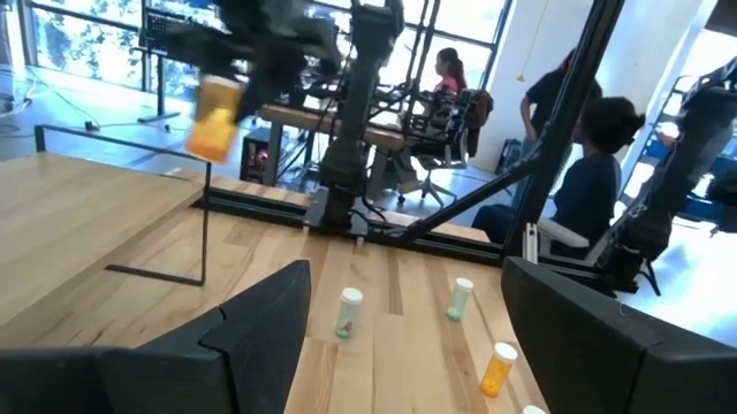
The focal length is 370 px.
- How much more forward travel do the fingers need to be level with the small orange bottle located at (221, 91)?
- roughly 23 centimetres
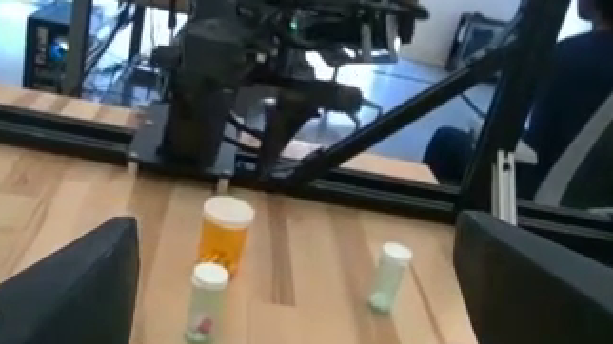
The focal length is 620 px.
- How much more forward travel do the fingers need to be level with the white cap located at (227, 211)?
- roughly 39 centimetres
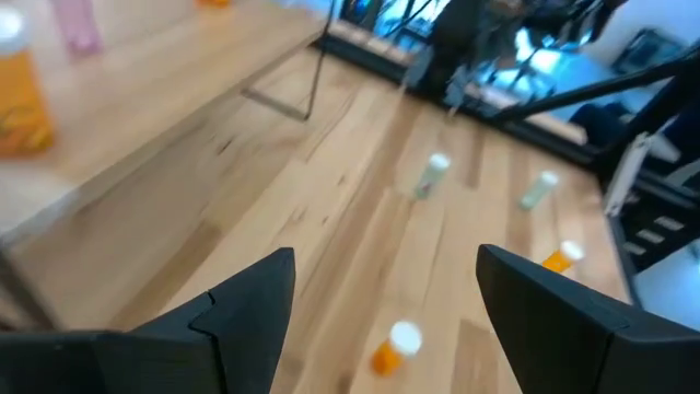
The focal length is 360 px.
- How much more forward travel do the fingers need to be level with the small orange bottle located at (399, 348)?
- roughly 12 centimetres
